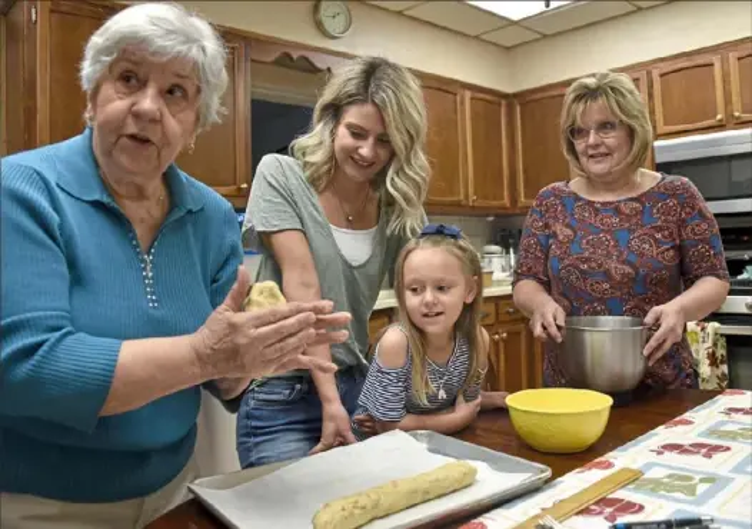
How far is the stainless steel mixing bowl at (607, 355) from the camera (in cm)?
116.1
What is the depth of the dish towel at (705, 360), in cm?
283.6
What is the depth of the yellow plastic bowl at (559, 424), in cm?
93.4
